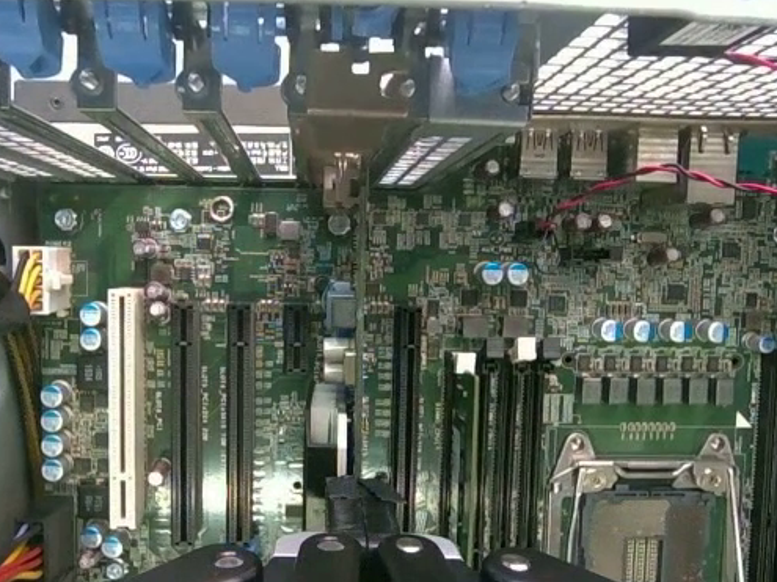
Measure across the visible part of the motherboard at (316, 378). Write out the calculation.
True size ≈ 27.5 cm
Edge pixels: (43, 365), (761, 401)
Size in the image = √((761 − 43)² + (401 − 365)²) = 719 px
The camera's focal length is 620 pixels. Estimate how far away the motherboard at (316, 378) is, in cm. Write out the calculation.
Distance from the camera = focal length × true size ÷ size in the image = 620 × 27.5 ÷ 719 = 23.7 cm
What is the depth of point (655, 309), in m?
0.235
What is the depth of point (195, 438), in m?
0.231
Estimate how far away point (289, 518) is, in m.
0.235
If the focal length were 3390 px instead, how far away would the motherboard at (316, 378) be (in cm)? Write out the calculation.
Distance from the camera = focal length × true size ÷ size in the image = 3390 × 27.5 ÷ 719 = 129.7 cm
